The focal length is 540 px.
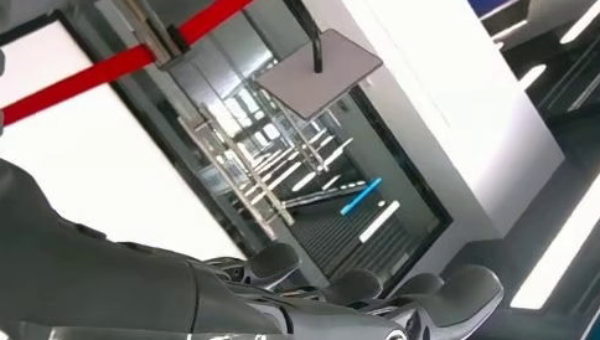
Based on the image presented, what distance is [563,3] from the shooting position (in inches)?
218.63

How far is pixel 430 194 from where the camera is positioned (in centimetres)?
347.0

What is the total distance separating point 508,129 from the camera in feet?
10.825

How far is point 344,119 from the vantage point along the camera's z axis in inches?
145.74

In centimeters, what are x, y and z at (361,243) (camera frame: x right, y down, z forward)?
(40.8, 47.9, 346.8)

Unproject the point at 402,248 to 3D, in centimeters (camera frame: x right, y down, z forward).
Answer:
(67.2, 51.1, 343.5)

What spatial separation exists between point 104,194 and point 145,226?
24.3 cm

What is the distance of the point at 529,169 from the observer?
3318 mm

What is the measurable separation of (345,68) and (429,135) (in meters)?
1.780

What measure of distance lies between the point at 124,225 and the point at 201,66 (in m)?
1.304

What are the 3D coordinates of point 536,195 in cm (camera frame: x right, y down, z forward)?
(151.4, 16.5, 326.9)

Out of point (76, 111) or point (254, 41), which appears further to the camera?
point (254, 41)

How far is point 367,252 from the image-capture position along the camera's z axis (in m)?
3.437

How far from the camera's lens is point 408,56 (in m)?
3.071

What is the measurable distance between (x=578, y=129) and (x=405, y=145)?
1.291 metres

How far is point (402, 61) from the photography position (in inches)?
119.83

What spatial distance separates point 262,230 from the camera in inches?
133.98

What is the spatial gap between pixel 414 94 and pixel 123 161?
1.609 meters

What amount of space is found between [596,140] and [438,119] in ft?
3.680

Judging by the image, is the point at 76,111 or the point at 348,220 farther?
the point at 348,220

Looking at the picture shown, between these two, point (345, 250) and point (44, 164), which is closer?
point (44, 164)
